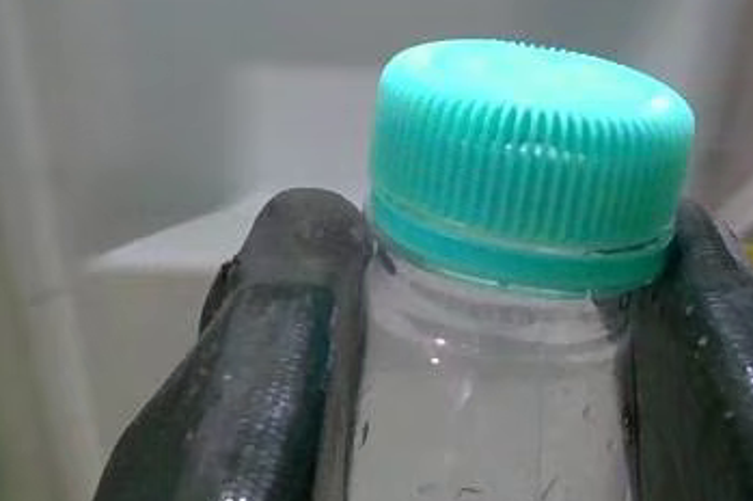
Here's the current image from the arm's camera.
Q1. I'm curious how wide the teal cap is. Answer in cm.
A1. The teal cap: about 2.9 centimetres.

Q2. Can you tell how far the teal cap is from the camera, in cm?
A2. Approximately 7.3 centimetres.

